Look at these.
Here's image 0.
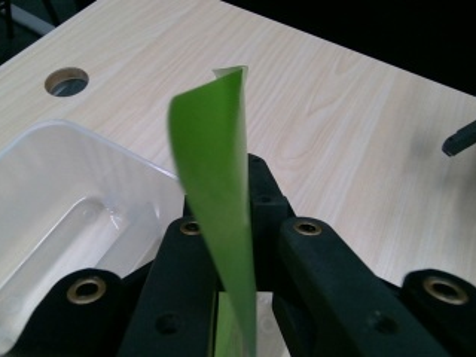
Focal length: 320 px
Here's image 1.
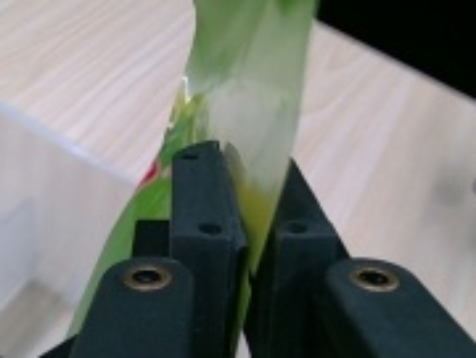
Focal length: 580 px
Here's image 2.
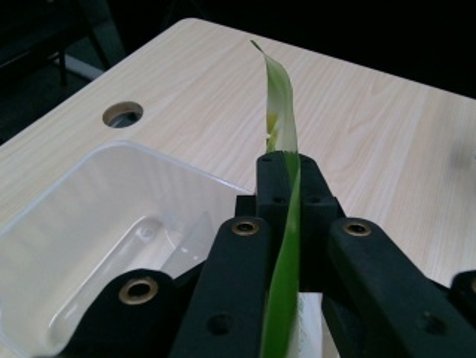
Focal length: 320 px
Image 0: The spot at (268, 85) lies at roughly 39.3 cm from the camera.
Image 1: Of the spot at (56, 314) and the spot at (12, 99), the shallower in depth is the spot at (56, 314).
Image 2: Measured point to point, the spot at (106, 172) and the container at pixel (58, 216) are 4.6 cm apart.
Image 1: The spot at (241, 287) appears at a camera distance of 8.7 cm.
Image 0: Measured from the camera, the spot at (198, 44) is 42.0 cm away.
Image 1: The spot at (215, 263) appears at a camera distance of 8.4 cm.
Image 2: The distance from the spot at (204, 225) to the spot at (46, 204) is 10.9 cm.
